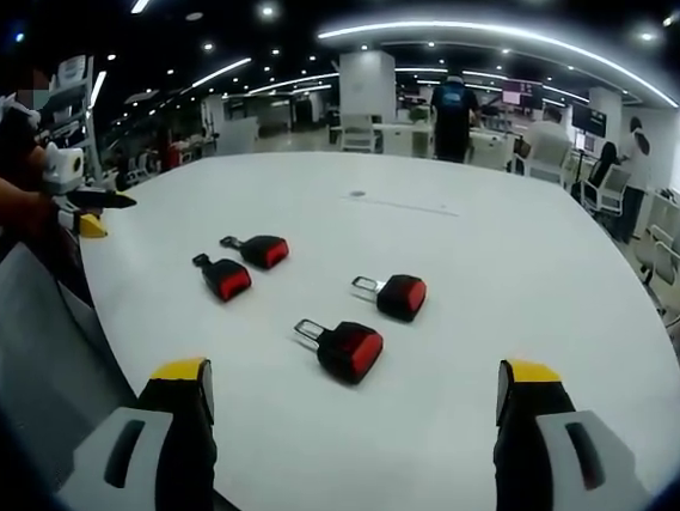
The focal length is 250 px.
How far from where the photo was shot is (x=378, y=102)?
4.34 meters

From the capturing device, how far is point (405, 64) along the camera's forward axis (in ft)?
13.43

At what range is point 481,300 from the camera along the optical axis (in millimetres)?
287

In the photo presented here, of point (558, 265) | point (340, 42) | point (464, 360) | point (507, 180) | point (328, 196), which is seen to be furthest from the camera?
point (340, 42)

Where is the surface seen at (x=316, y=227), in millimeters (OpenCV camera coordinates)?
(-47, -54, 493)

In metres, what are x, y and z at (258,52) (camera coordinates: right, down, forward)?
(-1.867, -4.558, 4.093)

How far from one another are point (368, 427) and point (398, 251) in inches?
11.11

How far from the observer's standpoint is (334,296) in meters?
0.32

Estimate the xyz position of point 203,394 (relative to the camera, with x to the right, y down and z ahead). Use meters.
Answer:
(-0.041, 0.042, 0.060)

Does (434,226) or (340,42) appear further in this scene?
(340,42)

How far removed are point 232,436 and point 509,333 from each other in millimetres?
307

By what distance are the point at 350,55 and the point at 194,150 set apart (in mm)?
3623

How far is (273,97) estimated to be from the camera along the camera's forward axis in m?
5.12

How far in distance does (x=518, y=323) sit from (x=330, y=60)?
604.2cm

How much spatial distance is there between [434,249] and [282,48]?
6.03 m

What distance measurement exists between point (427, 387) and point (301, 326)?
0.498 feet

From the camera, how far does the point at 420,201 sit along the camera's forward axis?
1.947 feet

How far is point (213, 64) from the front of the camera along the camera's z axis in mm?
4071

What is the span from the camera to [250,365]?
232 millimetres

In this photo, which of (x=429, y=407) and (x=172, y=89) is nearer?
(x=429, y=407)

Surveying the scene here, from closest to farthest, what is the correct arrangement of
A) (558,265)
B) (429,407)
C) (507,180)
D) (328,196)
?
(429,407) < (558,265) < (328,196) < (507,180)

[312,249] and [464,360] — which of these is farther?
[312,249]

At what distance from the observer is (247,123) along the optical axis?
1.54 meters
